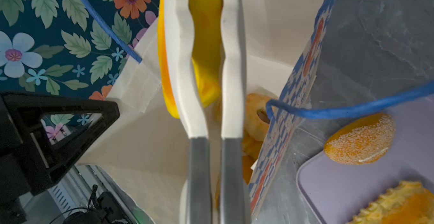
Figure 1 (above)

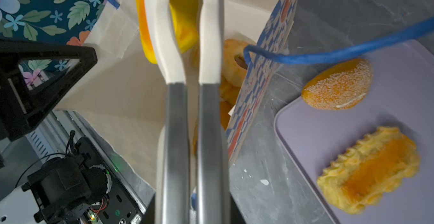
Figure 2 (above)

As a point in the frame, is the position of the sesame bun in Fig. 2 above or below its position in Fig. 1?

above

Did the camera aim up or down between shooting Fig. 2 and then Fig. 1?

up

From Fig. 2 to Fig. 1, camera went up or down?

up

